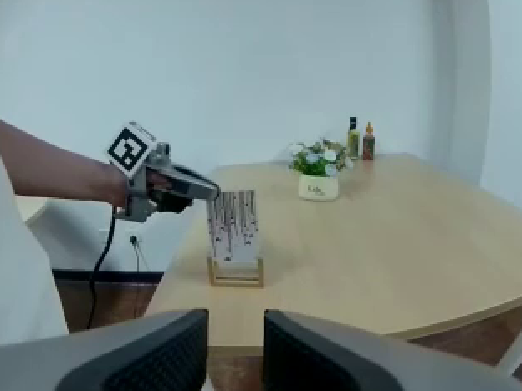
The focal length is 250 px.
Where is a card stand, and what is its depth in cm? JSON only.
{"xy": [236, 281], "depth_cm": 44.9}
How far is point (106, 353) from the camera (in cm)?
6.4
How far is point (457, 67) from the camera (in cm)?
95.3
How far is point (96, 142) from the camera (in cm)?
123.7
